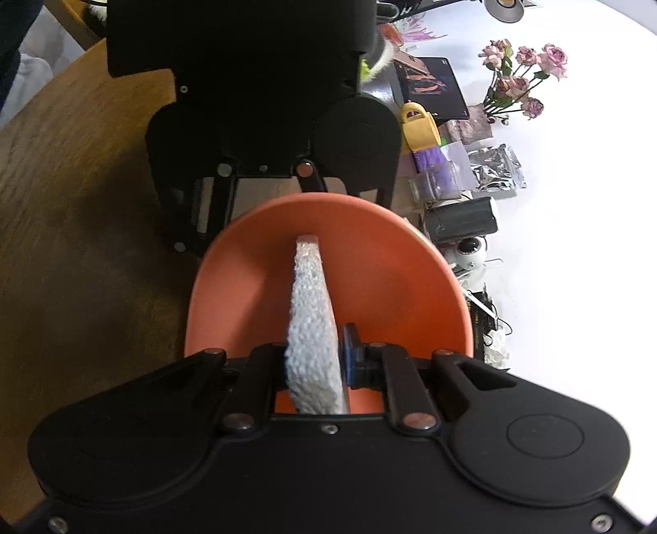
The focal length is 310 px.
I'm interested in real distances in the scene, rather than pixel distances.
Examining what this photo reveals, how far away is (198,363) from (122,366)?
0.268 ft

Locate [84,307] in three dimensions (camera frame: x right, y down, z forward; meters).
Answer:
(-0.119, 0.018, 0.111)

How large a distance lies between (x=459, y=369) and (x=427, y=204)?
2.146 feet

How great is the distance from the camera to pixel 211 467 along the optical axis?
4.1 cm

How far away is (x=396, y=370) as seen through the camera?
82 mm

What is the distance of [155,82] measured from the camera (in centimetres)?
15.3

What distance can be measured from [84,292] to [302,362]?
0.116m

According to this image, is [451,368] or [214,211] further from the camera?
[214,211]

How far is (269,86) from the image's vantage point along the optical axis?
0.094 meters

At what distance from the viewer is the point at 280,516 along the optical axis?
33 mm

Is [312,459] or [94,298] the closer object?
[312,459]

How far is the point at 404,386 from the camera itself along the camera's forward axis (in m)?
0.073

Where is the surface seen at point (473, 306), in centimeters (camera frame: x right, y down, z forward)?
(33.3, 8.5, 65.8)

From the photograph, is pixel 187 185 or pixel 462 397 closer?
pixel 462 397

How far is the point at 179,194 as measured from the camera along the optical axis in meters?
0.128

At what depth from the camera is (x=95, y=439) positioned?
39mm

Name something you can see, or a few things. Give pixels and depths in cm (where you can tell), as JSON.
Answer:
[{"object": "white sponge", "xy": [311, 321], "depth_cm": 9.4}, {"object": "foil bag", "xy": [497, 168]}, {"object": "yellow toy", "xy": [418, 127]}]
